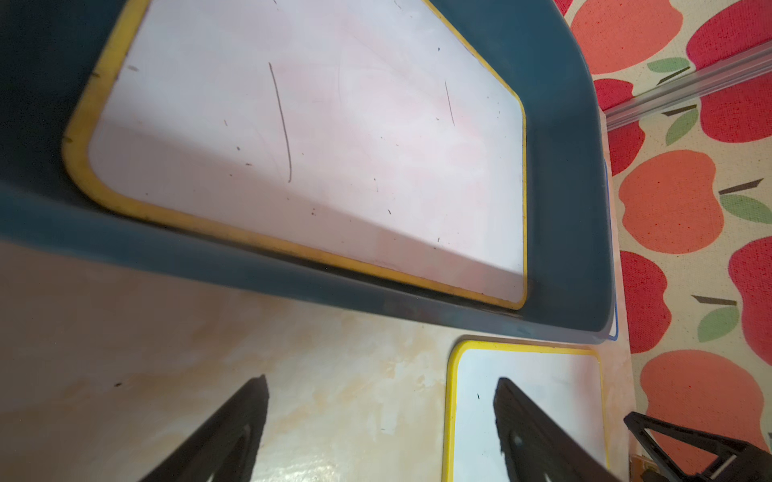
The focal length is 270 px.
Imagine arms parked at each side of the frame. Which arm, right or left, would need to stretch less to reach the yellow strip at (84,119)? left
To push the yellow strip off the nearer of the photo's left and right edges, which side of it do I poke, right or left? right
